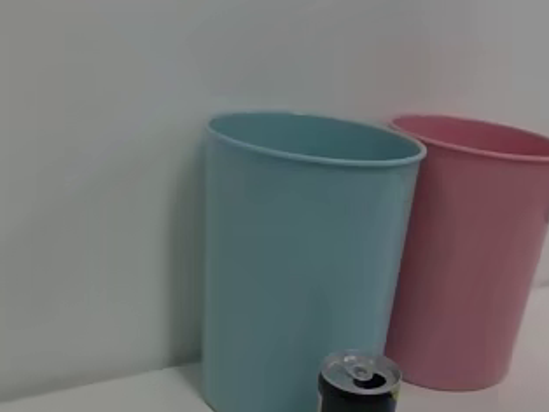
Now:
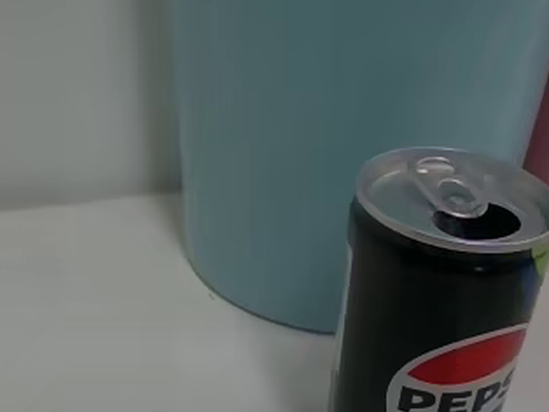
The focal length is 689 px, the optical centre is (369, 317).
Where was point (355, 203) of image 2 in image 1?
[321, 375]
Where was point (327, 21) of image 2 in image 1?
[293, 293]
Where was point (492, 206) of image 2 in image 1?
[374, 374]
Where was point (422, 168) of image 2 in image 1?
[345, 359]
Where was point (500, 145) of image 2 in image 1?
[374, 335]
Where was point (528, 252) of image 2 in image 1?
[389, 392]
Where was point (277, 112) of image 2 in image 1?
[268, 330]
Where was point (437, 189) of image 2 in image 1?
[353, 369]
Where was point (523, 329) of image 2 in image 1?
out of view
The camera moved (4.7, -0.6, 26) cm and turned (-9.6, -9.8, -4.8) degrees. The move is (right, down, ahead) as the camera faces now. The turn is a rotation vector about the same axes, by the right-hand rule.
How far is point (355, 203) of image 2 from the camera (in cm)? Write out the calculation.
Same point in image 1: (321, 375)
Lens distortion: small
With the camera's turn undone = (321, 375) rotated by (9.6, 9.8, 4.8) degrees = (439, 260)
Shift in x = 439 - 355 = 84 px
Pixels from centre = 439 - 369 = 70 px
Depth = (focal length × move right - pixels from centre × move ahead) / shift = (689 × 4.7 - 70 × 26) / 84 = (3238.3 - 1820) / 84 = 1418.3 / 84 = 16.9 cm
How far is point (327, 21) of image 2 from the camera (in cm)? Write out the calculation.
Same point in image 1: (293, 293)
Lens distortion: small
With the camera's turn undone = (293, 293) rotated by (9.6, 9.8, 4.8) degrees = (418, 174)
Shift in y = 174 - 21 = 153 px
Pixels from centre = 174 - 317 = -143 px
Depth = (focal length × move down - pixels from centre × move ahead) / shift = (689 × (-0.6) - (-143) × 26) / 153 = (-413.4 - (-3718)) / 153 = 3304.6 / 153 = 21.6 cm
